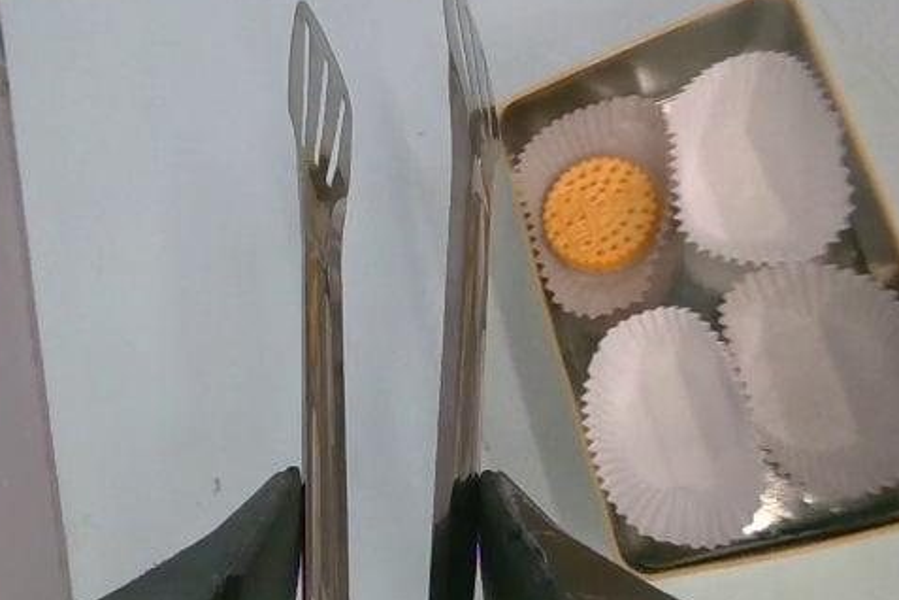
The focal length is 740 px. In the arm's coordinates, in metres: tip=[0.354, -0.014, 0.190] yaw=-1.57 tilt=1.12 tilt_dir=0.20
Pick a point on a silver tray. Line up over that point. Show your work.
Silver tray: pixel (762, 19)
Going straight down, the gripper lands at: (556, 520)
Offset right in the picture ≈ 0.093 m
Offset up in the picture ≈ 0.177 m
Picture right, in the arm's axes = (cos(yaw), sin(yaw)) = (cos(-1.57), sin(-1.57)) = (0.001, -1.000)
Picture up, in the arm's axes = (-sin(yaw), cos(yaw)) = (1.000, 0.001)
Move = offset right × picture right + offset up × picture up = 0.093 × (0.001, -1.000) + 0.177 × (1.000, 0.001) = (0.177, -0.093) m
New position = tip + move = (0.354, -0.014) + (0.177, -0.093) = (0.531, -0.107) m
Length of the move = √(0.177² + (-0.093)²) = 0.200 m
Lined up before the move (within 0.02 m)? 0.200 ≥ 0.02, so no
